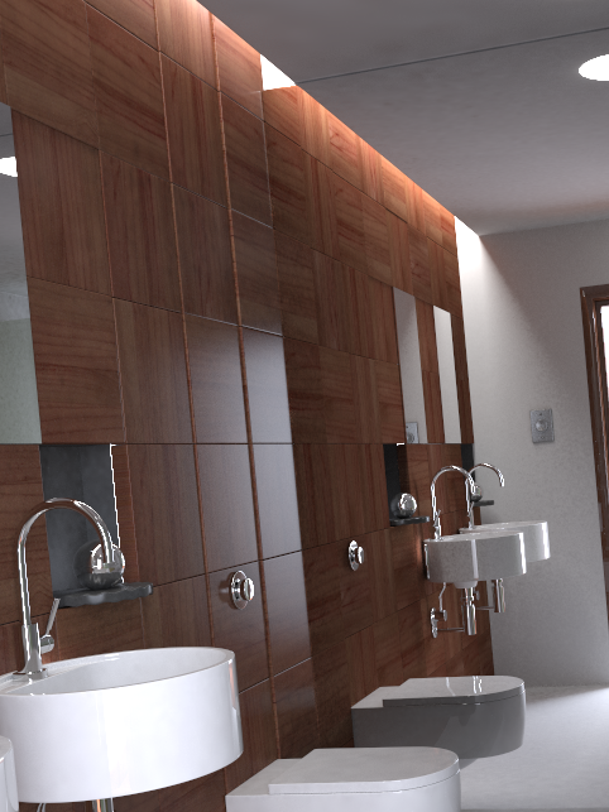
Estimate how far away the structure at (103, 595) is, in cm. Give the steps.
Edges: (54, 597), (152, 587)
Actual span ≈ 20.0 cm
Span in the image = √((152 - 54)² + (597 - 587)²) = 99 px
Focal length ≈ 1120 px
Depth = focal length × actual span / span in the image = 1120 × 20.0 / 99 = 226.3 cm
